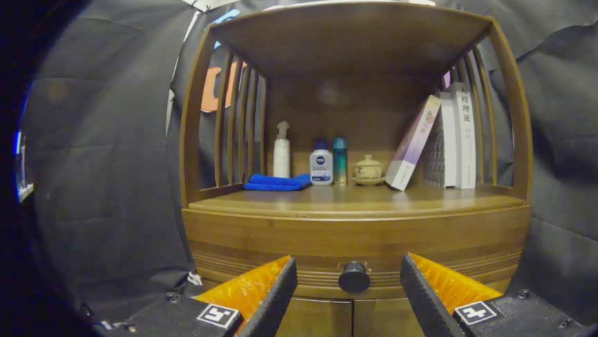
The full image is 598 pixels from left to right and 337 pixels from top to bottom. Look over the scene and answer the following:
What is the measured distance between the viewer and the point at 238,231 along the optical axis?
29.7 cm

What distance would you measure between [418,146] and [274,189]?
1.079 feet

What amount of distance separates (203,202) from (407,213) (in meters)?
0.32

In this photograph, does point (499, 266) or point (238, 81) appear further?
point (238, 81)

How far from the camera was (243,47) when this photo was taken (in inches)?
17.02

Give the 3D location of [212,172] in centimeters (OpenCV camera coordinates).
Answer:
(-45.9, 2.1, 110.9)

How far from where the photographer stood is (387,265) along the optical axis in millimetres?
243

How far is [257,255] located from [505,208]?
36.1 centimetres

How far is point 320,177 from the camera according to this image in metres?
0.59

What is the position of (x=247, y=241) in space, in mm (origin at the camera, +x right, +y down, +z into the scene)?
(-76, 115, 293)

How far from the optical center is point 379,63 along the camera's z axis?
50.2 cm

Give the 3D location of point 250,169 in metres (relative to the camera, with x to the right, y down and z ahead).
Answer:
(-0.128, 0.003, 0.567)

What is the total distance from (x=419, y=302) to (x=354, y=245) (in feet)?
0.57

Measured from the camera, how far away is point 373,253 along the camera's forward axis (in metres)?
0.25

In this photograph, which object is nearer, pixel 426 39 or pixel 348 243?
pixel 348 243

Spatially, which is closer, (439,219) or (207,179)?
(439,219)

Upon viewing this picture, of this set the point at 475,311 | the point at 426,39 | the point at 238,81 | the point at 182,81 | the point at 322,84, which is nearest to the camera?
the point at 475,311

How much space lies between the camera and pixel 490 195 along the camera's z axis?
0.889 feet

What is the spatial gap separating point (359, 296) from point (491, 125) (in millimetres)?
405

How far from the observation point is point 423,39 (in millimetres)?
334

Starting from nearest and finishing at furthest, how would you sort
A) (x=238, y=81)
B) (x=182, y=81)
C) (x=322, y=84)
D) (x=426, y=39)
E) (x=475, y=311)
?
1. (x=475, y=311)
2. (x=426, y=39)
3. (x=238, y=81)
4. (x=322, y=84)
5. (x=182, y=81)

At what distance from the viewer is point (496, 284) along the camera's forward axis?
190mm

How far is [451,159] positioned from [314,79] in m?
0.47
